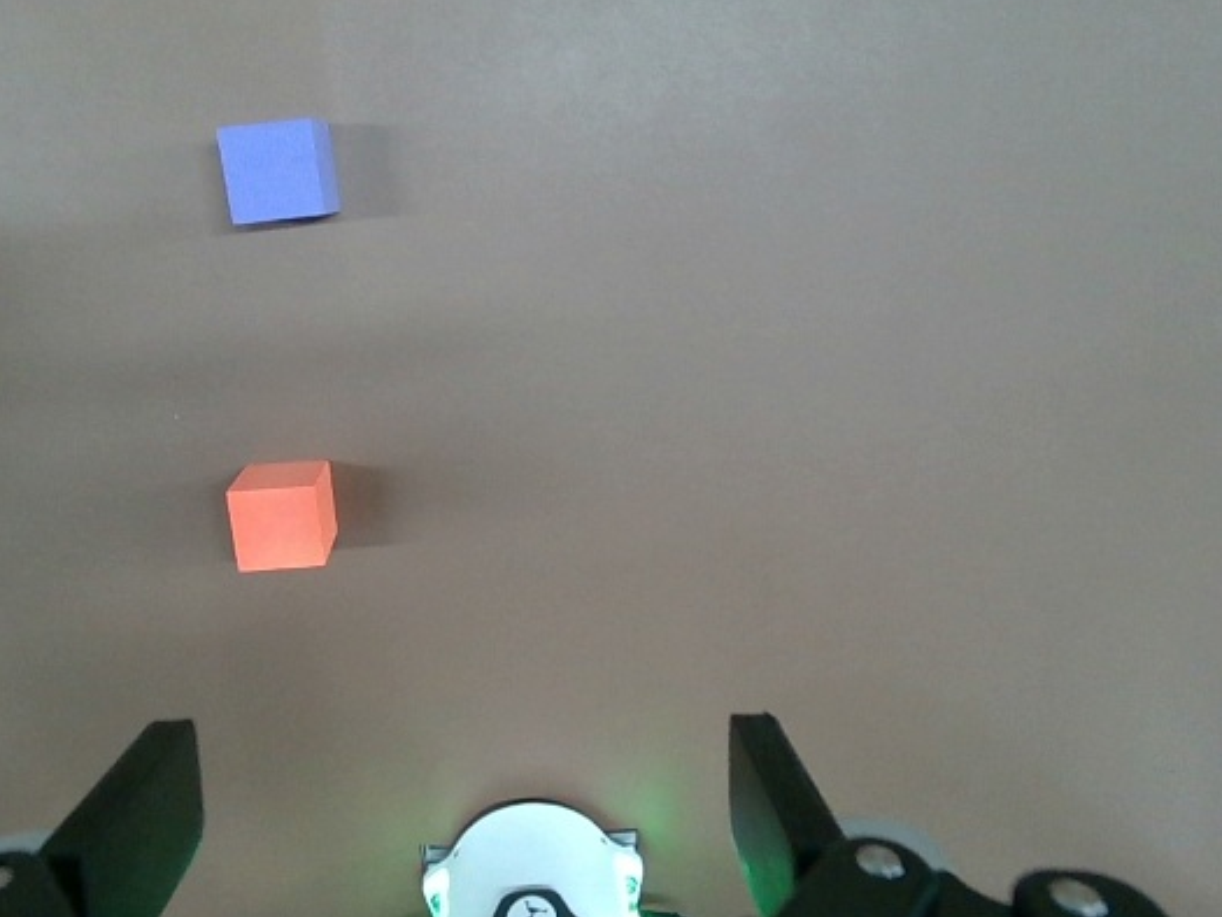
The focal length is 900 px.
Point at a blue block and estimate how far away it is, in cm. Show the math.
Position in the image: (278, 161)
Edges: (225, 178), (334, 163)
Span in pixels = √((334 - 225)² + (178 - 163)²) = 110 px
True span ≈ 6.8 cm
Distance from the camera = focal length · true span / span in pixels = 900 · 6.8 / 110 = 55.6 cm
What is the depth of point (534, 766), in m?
0.748
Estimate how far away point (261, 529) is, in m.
0.627
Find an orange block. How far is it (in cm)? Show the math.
Position in the image: (282, 517)
Edges: (277, 464), (287, 568)
Span in pixels = √((287 - 277)² + (568 - 464)²) = 104 px
True span ≈ 7.6 cm
Distance from the camera = focal length · true span / span in pixels = 900 · 7.6 / 104 = 65.8 cm
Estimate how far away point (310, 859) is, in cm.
76.9
